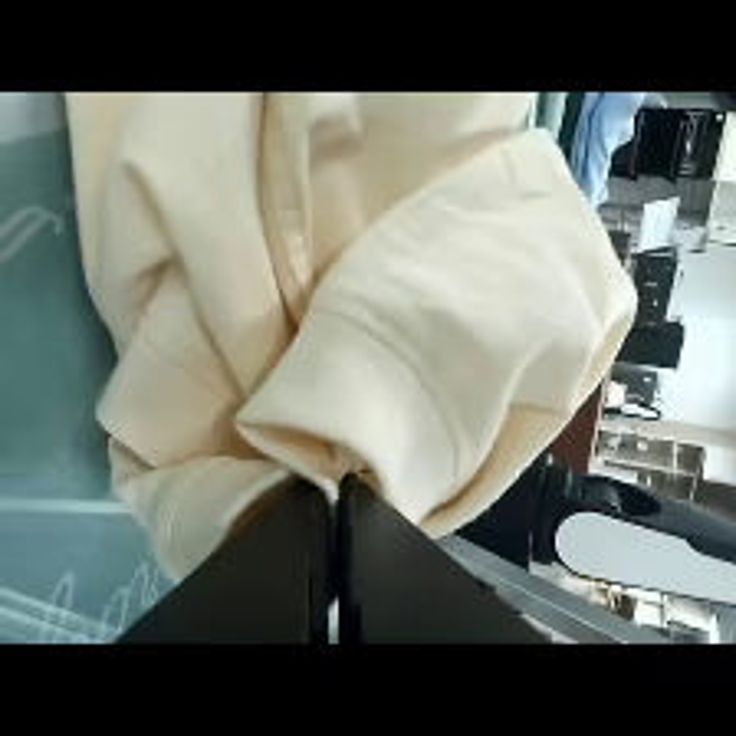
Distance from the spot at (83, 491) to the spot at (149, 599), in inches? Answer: 2.3 inches
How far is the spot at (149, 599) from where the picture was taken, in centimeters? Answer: 24.4 centimeters
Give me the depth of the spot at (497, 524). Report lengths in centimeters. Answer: 60.1 centimeters
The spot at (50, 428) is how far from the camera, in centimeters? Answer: 18.6 centimeters
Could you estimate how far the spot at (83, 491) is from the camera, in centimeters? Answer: 20.2 centimeters
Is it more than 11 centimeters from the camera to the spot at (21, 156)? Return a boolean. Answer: True
